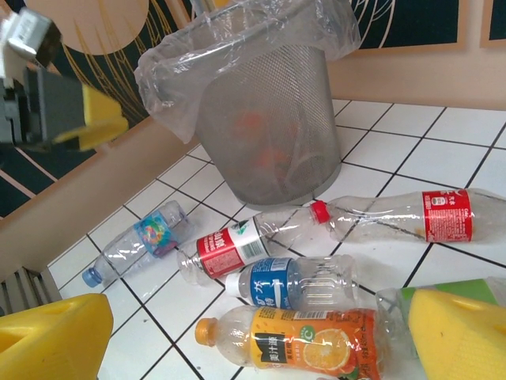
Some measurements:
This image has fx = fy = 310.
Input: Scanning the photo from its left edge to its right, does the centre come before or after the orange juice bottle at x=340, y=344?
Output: before
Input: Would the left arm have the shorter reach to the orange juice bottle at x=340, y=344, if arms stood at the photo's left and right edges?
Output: no
